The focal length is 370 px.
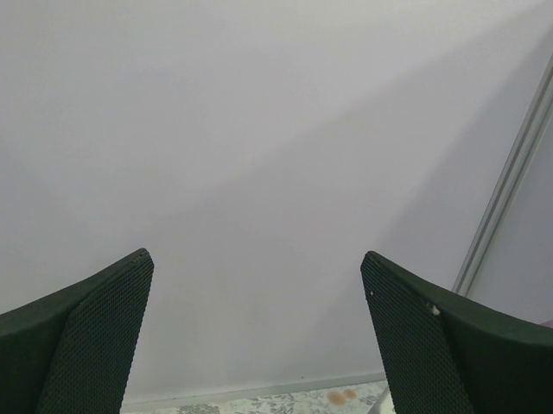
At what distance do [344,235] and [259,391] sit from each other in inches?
15.10

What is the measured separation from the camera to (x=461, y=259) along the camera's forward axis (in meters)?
0.892

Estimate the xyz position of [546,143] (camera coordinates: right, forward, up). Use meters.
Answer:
(0.552, 0.773, 0.130)

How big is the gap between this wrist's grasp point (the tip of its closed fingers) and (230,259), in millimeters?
523

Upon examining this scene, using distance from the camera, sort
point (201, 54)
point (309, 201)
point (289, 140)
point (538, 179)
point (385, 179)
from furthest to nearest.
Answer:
1. point (538, 179)
2. point (385, 179)
3. point (309, 201)
4. point (289, 140)
5. point (201, 54)

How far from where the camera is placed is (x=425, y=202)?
780 millimetres

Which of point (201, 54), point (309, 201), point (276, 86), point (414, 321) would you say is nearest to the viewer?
point (414, 321)

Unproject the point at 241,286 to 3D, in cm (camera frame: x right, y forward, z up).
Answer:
(-6.6, 69.3, -15.0)

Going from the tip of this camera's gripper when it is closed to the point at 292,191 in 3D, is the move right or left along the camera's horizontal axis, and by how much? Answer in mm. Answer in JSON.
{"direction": "right", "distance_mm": 35}

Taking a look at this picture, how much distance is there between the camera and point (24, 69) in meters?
0.457

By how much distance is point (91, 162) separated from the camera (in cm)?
52.1

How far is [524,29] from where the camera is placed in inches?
27.57

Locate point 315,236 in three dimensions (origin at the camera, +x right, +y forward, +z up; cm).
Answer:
(7.4, 71.1, -5.7)

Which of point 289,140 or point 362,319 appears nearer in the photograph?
point 289,140

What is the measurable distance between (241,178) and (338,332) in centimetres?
44.1

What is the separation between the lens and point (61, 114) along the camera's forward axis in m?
0.487

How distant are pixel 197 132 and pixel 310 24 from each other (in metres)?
0.236

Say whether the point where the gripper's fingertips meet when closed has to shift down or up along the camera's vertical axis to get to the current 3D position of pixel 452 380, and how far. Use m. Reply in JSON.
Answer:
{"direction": "down", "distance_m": 0.018}

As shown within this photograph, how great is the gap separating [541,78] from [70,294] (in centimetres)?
93.3

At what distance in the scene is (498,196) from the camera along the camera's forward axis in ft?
2.744

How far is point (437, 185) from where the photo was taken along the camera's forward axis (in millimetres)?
774

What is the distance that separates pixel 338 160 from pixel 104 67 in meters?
0.398

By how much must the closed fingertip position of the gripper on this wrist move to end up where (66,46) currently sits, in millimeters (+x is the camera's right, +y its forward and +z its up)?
(-262, 316, 227)

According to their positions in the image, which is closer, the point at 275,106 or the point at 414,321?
the point at 414,321

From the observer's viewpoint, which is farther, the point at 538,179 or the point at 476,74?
the point at 538,179

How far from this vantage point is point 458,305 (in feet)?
0.300
